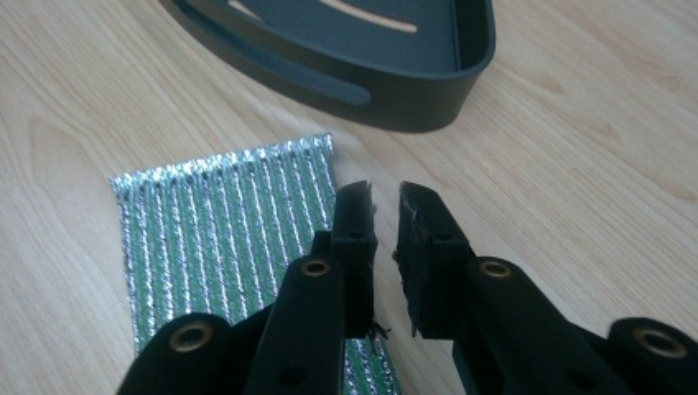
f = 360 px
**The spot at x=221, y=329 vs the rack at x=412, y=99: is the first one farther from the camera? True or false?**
false

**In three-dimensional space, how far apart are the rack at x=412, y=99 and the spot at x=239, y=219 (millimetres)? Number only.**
92

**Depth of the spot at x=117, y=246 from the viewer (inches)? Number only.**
5.9

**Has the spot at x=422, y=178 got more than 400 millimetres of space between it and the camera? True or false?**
false

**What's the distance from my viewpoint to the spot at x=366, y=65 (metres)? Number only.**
0.144

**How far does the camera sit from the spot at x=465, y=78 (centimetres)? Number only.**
14.7

